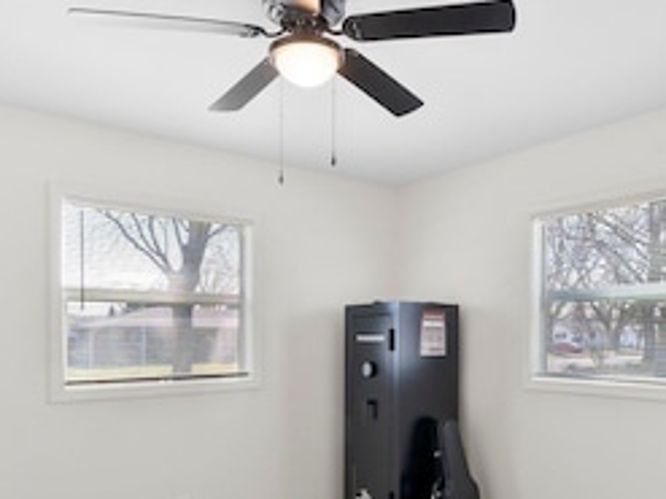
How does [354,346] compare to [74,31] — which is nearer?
[74,31]

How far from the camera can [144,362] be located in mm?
3669

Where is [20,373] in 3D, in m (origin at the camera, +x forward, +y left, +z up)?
(3.24, 1.45, -0.62)

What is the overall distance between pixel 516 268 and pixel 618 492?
1412mm

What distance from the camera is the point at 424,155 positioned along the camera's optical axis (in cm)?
394

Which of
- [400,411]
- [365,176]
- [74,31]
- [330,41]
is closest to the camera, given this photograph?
[330,41]

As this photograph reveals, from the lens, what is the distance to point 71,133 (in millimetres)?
3530

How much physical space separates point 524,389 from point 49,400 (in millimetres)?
2530

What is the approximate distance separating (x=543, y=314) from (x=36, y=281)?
269 centimetres

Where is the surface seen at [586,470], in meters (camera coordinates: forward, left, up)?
(3.18, -1.39, -1.21)

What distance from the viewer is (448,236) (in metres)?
4.25

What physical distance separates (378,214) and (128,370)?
1.98 metres

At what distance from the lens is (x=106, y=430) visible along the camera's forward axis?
3.42 metres

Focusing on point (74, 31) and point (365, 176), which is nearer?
point (74, 31)

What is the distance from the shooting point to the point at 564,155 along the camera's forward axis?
3.54 metres

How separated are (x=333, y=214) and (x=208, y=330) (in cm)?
114

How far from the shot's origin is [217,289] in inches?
156

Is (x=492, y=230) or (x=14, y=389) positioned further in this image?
(x=492, y=230)

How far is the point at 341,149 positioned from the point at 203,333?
1.35m

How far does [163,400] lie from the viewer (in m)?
3.60

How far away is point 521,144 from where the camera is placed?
3.71 m

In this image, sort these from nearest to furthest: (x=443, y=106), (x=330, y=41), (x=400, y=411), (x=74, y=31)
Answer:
1. (x=330, y=41)
2. (x=74, y=31)
3. (x=443, y=106)
4. (x=400, y=411)

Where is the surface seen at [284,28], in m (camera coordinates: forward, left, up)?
(1.95, 0.11, 0.60)
